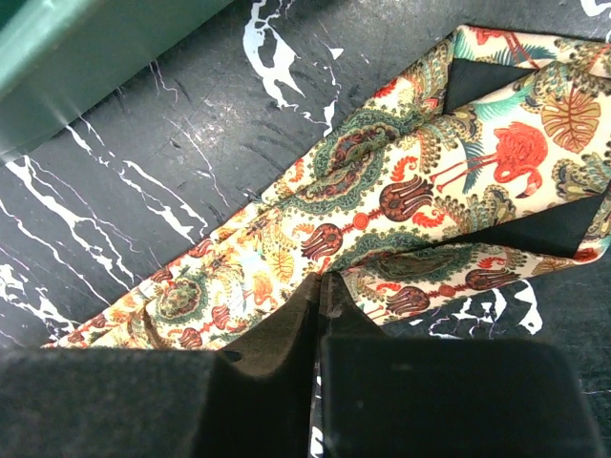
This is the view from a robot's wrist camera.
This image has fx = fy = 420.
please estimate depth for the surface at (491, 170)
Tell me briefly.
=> The camera is separated from the surface at (491, 170) by 112 millimetres.
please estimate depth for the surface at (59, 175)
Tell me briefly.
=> The camera is separated from the surface at (59, 175) by 207 millimetres.
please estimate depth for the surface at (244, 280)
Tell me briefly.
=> The camera is separated from the surface at (244, 280) by 178 millimetres.
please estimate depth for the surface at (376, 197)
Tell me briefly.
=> The camera is separated from the surface at (376, 197) by 131 millimetres.
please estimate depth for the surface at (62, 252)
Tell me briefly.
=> The camera is separated from the surface at (62, 252) by 243 millimetres.
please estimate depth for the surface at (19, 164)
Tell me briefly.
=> The camera is separated from the surface at (19, 164) by 214 millimetres.
